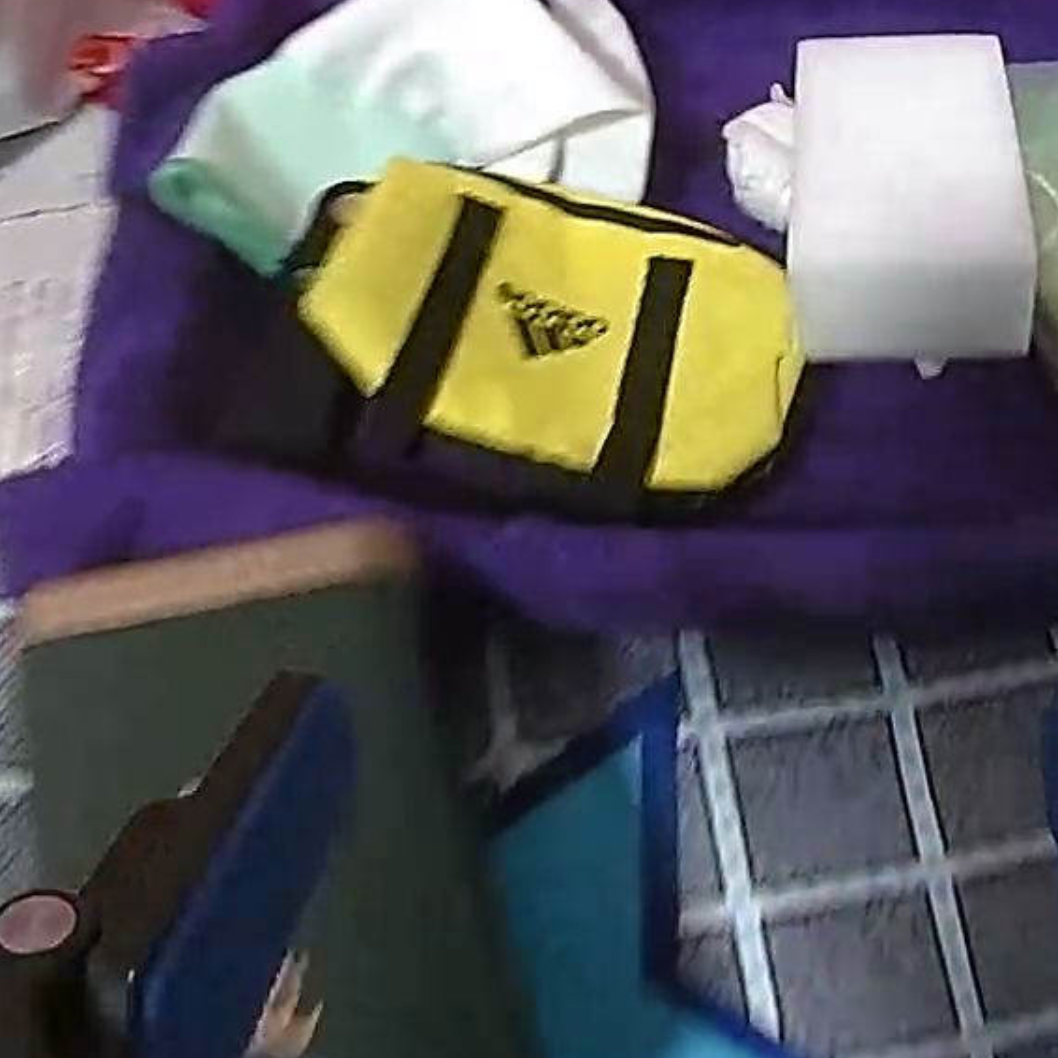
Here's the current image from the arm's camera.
Q: If you average the pixel positions of the dark green booklet and the white foam block at column 905, row 199, is the result to the right or left of the dark green booklet?
A) right
B) left
A: A) right
Q: Which direction of camera yaw, right or left, would bring the grey checked cloth at column 905, row 965 closer to the middle of the image?
A) left
B) right
A: B) right
Q: Because of the white foam block at column 905, row 199, which side of the frame is the risky lane, left or right?
A) left
B) right
A: B) right
Q: Which way should the grey checked cloth at column 905, row 965 slide to get farther from the centre of the photo, right or left?
A) left
B) right
A: B) right
